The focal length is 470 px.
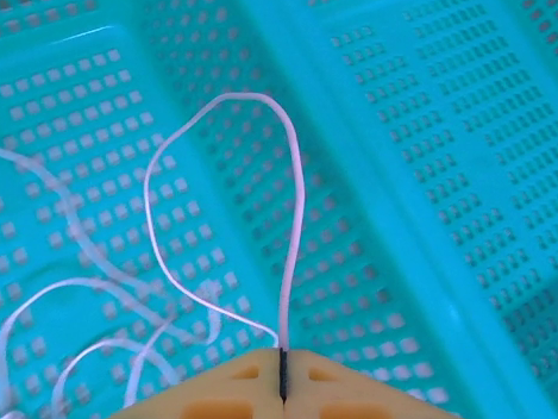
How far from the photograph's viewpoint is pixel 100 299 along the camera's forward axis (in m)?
0.237

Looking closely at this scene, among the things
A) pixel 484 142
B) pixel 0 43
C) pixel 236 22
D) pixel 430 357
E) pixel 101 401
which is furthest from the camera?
pixel 484 142

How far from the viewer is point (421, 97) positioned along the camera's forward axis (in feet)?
1.074

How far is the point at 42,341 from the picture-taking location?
226 mm

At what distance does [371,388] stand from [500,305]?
24.8cm

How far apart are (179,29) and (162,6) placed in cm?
1.6

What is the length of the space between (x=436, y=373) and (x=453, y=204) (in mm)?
157

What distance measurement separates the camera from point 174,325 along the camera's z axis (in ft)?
0.791

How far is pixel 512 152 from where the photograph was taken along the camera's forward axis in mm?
327

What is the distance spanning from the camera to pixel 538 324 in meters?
0.290

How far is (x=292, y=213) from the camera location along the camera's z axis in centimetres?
21.6

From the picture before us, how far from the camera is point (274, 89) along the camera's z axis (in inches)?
7.60

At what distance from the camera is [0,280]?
22.9 centimetres

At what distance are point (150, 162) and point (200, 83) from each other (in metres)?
0.054

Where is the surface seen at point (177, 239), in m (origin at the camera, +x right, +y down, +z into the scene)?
(-0.055, 0.016, 0.254)

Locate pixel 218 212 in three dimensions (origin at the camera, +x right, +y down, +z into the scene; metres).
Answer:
(-0.034, 0.002, 0.260)

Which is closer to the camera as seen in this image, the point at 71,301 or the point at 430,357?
the point at 430,357

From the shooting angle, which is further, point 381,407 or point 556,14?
point 556,14

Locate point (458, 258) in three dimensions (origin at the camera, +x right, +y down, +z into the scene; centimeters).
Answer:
(6.8, 1.9, 17.6)

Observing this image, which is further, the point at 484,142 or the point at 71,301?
the point at 484,142

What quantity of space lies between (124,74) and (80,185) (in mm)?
71

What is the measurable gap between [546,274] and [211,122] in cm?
23.6

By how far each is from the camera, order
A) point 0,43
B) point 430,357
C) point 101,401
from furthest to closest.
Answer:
point 0,43 → point 101,401 → point 430,357
